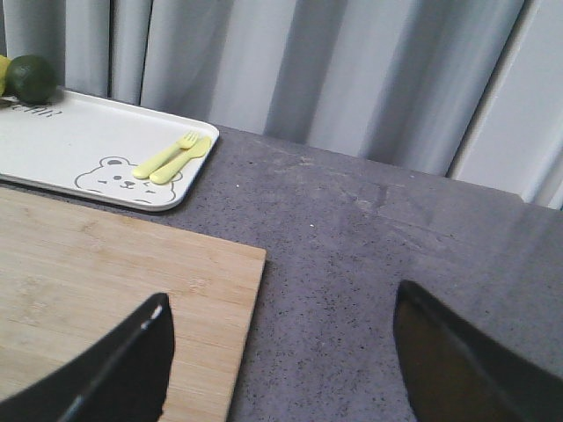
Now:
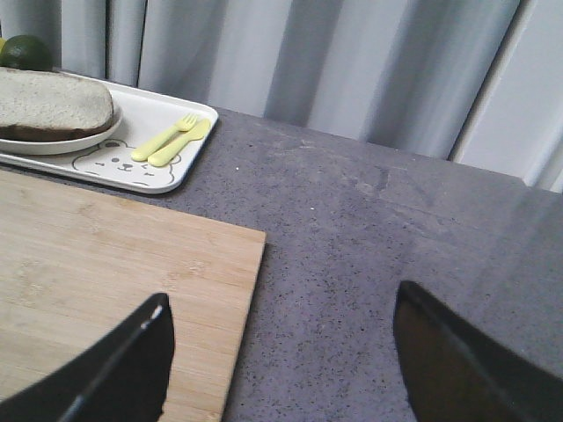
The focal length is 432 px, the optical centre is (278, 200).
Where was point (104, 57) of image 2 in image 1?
[107, 76]
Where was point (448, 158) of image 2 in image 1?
[446, 175]
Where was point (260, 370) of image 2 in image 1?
[260, 389]
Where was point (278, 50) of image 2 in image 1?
[278, 69]
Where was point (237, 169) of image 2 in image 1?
[237, 186]
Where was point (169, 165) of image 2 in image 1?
[170, 183]
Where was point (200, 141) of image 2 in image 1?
[201, 158]
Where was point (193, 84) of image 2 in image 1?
[194, 102]
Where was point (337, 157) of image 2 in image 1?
[336, 174]
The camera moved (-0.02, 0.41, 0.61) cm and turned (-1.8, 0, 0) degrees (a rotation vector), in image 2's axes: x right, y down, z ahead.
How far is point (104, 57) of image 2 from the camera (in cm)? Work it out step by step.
Match in image 1: (107, 76)
Lens distortion: small
With the camera's turn undone = (107, 76) rotated by (1.8, 0, 0) degrees = (105, 61)
Parallax in y = 61 - 57 = 4 px, too small to triangulate
Estimated depth ~ 73.0 cm
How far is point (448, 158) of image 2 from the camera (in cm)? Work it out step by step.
Match in image 1: (446, 175)
Lens distortion: small
With the camera's turn undone = (446, 175) rotated by (1.8, 0, 0) degrees = (446, 161)
Parallax in y = 161 - 158 = 3 px, too small to triangulate
Estimated depth ~ 73.4 cm
